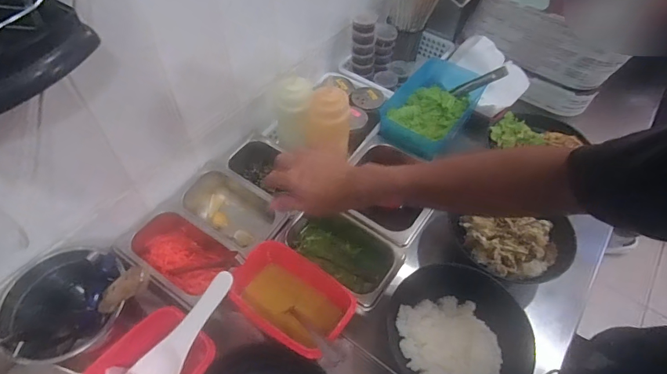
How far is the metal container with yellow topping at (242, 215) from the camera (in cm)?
65.3
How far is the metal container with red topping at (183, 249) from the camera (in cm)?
60.2
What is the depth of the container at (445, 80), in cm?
77.0
